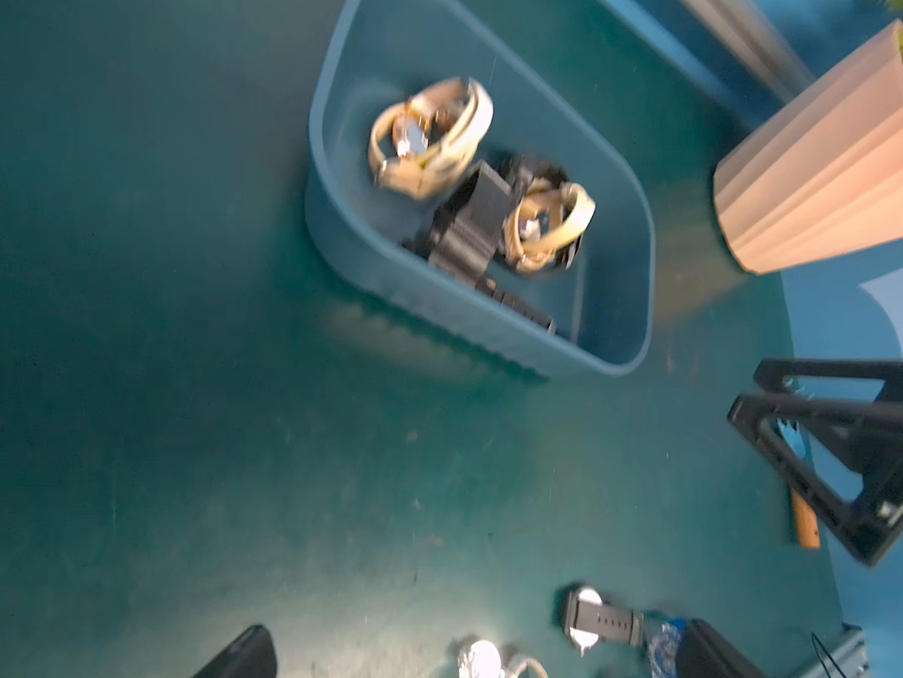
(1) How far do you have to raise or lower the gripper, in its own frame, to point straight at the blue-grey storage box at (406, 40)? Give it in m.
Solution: On the wrist cam picture, the blue-grey storage box is away from where the fingers aim, vertically, by 0.150 m up.
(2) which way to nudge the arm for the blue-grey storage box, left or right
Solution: The blue-grey storage box lies to the gripper's left.
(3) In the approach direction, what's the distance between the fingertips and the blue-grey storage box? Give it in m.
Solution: The remaining forward travel before the fingers are even with the blue-grey storage box is 0.249 m.
